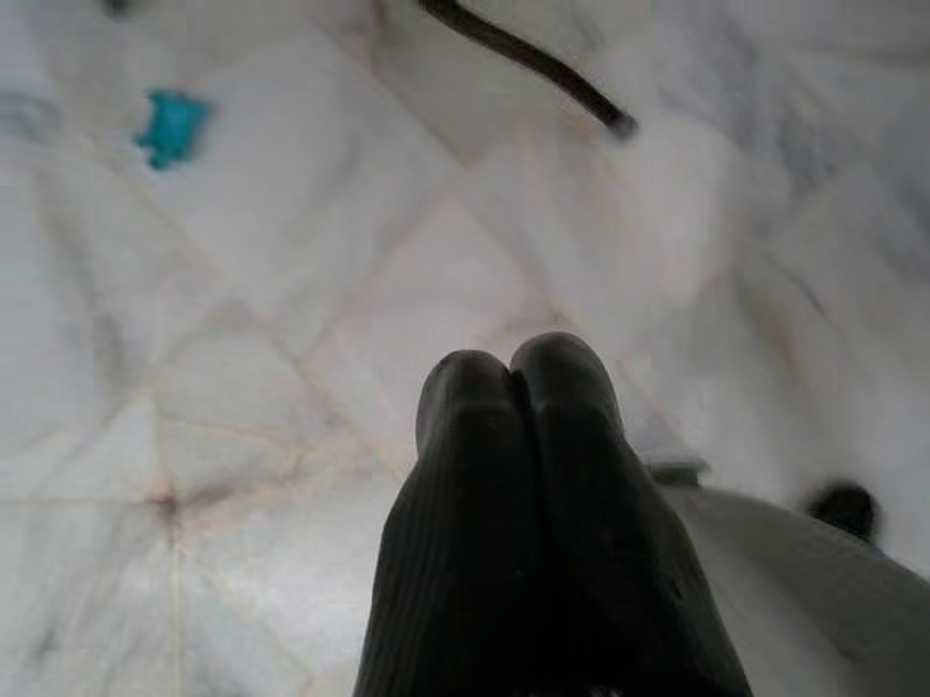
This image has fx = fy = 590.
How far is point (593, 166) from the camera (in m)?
0.67
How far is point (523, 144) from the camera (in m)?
0.68
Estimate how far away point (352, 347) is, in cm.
68.4
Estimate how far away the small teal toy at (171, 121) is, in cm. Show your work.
Physical size ≈ 11.2 cm
Edges: (153, 167), (183, 92)
Size in the image = sqrt((183 - 153)^2 + (167 - 92)^2) = 81 px
Distance from the camera = focal length * physical size / size in the image = 590 * 11.2 / 81 = 81.6 cm
